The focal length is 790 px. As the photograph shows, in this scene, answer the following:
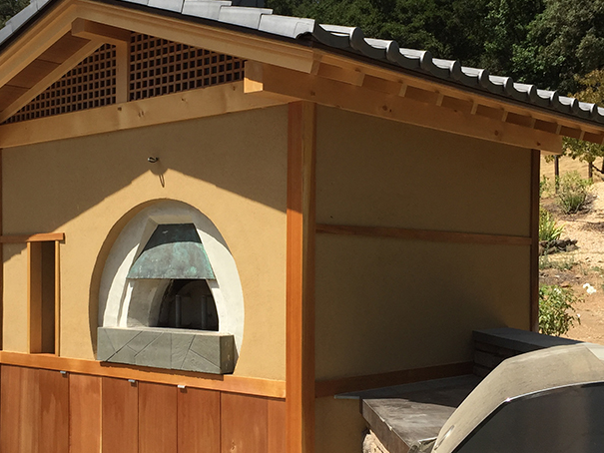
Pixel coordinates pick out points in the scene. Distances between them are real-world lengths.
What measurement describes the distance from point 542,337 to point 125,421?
11.7 ft

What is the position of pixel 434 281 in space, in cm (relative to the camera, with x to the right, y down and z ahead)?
(111, 47, 674)

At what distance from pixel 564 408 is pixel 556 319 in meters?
10.2

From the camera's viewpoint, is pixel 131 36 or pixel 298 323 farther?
pixel 131 36

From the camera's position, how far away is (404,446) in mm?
4421

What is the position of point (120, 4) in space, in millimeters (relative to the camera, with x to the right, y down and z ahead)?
(-1399, -1703, 6035)

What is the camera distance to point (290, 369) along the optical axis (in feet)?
18.4

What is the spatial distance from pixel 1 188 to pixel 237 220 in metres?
3.23

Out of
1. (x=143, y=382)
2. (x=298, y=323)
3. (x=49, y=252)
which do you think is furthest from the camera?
(x=49, y=252)

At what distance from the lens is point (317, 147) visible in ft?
18.7

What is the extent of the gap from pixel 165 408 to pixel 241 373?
889 millimetres

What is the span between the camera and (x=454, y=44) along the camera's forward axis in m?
32.5

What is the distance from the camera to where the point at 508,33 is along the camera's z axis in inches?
1271

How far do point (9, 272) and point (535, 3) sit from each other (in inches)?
1131

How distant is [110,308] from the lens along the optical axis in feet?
22.8

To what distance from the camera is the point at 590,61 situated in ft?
88.9

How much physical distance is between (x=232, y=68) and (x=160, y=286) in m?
2.10

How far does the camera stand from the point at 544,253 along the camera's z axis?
1931cm

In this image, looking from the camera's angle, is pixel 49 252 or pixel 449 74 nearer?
pixel 449 74

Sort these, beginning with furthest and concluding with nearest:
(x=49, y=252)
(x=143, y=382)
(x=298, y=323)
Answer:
(x=49, y=252) > (x=143, y=382) > (x=298, y=323)

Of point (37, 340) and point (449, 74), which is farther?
point (37, 340)

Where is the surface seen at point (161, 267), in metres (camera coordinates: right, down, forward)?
(-1.19, 0.35, 6.57)

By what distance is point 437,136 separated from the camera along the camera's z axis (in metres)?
6.83
